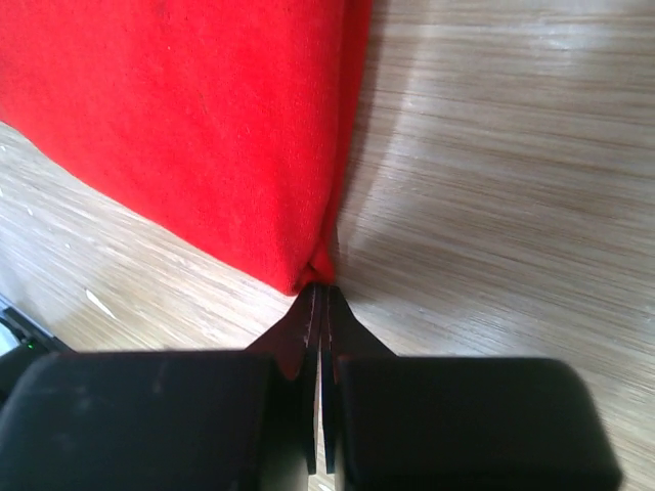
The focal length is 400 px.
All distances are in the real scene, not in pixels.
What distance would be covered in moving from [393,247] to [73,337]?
17.38 inches

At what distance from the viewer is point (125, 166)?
0.170 m

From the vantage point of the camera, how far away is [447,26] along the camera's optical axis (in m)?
0.086

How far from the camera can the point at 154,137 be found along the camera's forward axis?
151 millimetres

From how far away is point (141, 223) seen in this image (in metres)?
0.212

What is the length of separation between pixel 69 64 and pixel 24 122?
72 millimetres

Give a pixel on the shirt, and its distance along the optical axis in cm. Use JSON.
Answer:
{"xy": [205, 123], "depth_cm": 13.2}

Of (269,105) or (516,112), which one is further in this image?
(269,105)

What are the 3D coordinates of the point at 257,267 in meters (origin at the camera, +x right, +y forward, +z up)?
(-0.027, 0.151, -0.008)

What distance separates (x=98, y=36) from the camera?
142 mm

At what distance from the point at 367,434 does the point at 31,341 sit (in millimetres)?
623

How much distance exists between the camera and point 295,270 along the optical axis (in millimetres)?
139

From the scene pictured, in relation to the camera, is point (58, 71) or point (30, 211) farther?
point (30, 211)

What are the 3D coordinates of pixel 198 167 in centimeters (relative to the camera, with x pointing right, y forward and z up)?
(-4.7, 14.4, 2.8)

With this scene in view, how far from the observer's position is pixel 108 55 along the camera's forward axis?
0.472 feet

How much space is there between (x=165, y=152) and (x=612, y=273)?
5.78 inches

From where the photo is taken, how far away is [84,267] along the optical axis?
0.985 feet

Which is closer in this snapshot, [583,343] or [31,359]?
[583,343]
